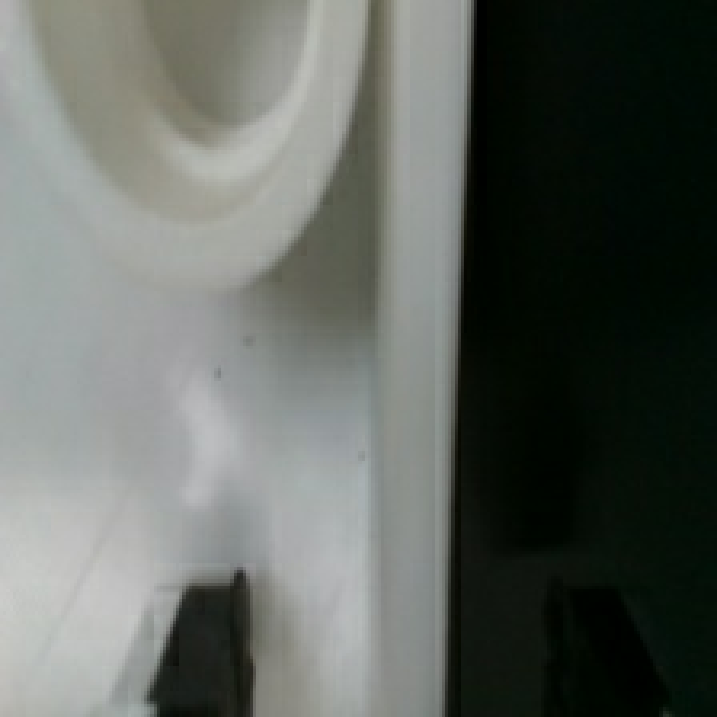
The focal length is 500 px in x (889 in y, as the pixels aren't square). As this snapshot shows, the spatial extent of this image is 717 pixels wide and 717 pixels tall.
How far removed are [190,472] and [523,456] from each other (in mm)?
57

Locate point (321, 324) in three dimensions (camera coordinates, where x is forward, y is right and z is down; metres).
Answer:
(0.078, -0.006, -0.002)

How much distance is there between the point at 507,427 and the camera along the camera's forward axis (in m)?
0.088

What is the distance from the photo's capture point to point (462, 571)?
0.094 meters

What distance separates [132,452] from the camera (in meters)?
0.081

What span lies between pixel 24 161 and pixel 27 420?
0.023 m

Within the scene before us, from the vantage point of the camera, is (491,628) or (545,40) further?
(491,628)

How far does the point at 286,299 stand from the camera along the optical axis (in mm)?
77

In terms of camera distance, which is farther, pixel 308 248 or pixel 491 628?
pixel 491 628

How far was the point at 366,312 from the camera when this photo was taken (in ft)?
0.256

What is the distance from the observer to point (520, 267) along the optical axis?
0.082 meters

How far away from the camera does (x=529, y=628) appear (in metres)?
0.098

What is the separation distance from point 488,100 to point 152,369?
56 millimetres

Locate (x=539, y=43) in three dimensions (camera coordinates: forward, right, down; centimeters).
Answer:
(7.5, 2.6, -2.6)

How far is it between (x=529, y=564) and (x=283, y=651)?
4.6 centimetres

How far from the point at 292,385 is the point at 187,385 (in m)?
0.016

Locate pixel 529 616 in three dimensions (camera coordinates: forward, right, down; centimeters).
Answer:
(9.7, 3.2, 2.8)

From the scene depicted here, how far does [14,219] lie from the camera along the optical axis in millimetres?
72

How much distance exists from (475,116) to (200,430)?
2.01 inches

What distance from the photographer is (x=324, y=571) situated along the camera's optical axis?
8.7 centimetres
